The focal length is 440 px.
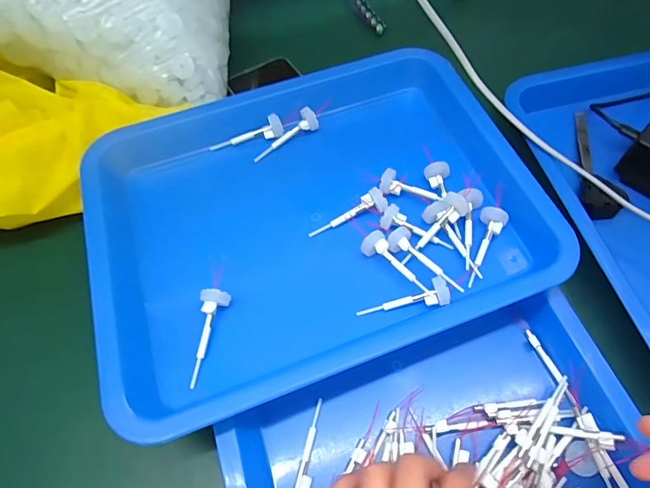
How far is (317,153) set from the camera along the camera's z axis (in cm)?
39.2

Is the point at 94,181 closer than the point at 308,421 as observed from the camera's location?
No

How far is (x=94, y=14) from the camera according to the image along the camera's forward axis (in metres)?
0.392

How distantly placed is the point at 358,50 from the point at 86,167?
329mm

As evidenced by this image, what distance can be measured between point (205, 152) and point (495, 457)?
13.17 inches

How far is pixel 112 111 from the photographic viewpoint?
1.363 feet

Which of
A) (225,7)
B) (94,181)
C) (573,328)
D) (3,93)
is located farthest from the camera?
(225,7)

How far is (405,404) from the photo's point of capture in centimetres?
31.0

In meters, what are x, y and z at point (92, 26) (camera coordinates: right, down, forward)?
(-0.199, -0.188, 0.394)

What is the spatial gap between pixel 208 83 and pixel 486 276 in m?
0.320

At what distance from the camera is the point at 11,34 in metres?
0.391

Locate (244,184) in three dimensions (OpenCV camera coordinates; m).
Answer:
(-0.069, -0.052, 0.386)

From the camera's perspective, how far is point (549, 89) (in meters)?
0.406

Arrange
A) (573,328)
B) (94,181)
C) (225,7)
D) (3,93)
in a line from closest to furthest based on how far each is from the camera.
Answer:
(573,328) → (94,181) → (3,93) → (225,7)

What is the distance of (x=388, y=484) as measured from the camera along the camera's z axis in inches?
9.03

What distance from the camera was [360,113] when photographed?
1.322 ft

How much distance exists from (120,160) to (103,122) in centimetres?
5.7

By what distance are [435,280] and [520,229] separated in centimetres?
8.2

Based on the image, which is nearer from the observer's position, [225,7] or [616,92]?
[616,92]

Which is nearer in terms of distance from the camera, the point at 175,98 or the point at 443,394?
the point at 443,394

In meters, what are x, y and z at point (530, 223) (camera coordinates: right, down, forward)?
(0.155, -0.015, 0.319)

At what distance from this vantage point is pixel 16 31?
0.389 m

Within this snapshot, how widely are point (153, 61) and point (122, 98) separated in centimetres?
4.5
